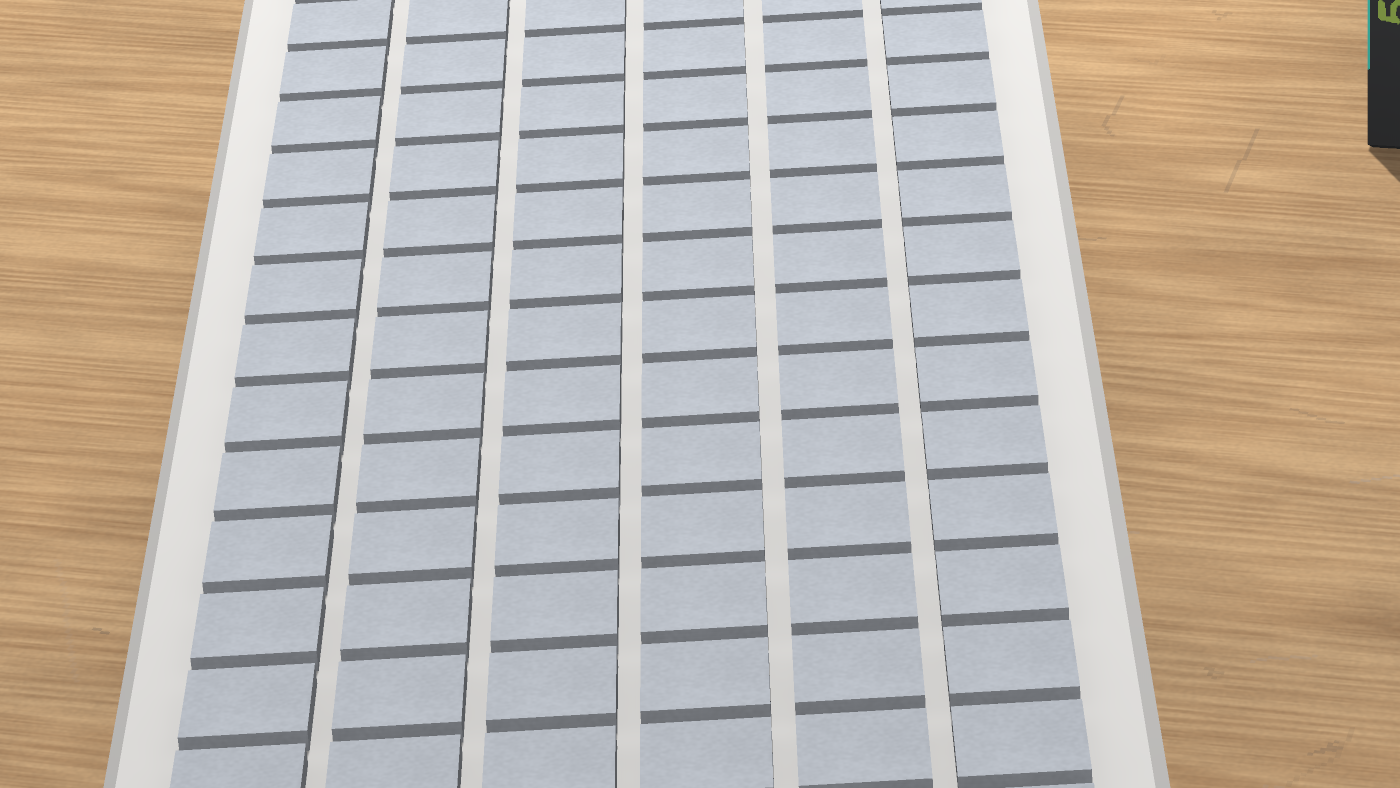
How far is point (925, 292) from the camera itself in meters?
0.712

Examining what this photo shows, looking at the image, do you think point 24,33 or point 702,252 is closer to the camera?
point 702,252

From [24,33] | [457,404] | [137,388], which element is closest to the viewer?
[457,404]

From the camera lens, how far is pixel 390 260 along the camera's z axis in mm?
732

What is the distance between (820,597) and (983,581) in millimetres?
21

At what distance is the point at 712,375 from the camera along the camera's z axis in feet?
2.277

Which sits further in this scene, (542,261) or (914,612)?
(542,261)

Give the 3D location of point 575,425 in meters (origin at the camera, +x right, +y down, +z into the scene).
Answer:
(-0.017, 0.004, 0.685)

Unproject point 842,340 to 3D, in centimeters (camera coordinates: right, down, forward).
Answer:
(2.0, -0.7, 70.1)

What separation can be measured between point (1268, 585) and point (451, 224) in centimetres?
14.3

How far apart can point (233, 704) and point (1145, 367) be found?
16.3 centimetres

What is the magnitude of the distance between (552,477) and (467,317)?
1.98 inches

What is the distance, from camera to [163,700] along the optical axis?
0.632 meters

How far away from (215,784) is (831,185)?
0.576 ft

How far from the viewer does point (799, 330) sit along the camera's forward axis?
70.4 cm

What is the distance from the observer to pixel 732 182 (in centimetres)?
74.8

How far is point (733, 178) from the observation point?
752mm

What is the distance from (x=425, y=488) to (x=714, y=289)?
0.220 feet

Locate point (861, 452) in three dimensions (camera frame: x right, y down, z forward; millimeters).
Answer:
(22, 8, 672)

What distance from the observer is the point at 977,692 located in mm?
616

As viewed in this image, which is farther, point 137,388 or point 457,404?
point 137,388

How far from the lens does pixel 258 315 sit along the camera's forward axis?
0.719 meters

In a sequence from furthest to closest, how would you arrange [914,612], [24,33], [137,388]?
1. [24,33]
2. [137,388]
3. [914,612]
